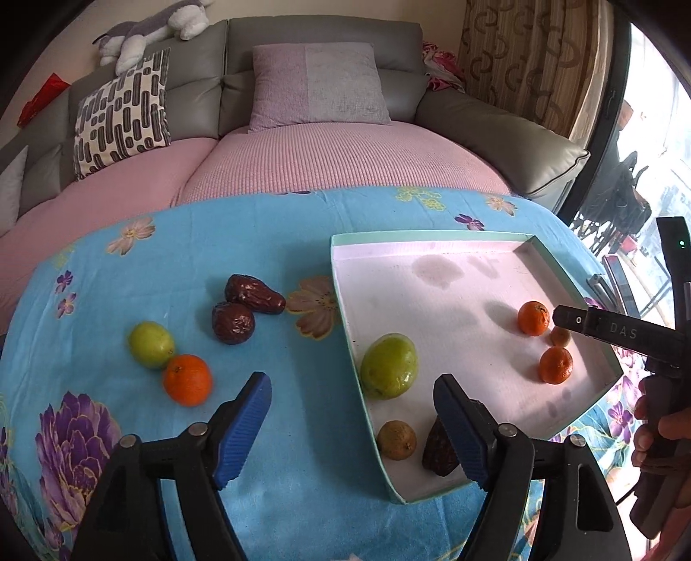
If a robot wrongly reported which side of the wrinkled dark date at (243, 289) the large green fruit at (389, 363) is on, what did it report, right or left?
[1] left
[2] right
1
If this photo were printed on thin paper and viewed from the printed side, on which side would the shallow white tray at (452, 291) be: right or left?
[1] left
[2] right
2
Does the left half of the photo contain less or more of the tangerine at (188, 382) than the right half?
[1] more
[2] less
1
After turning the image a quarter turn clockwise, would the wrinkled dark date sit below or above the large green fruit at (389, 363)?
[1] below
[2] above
2
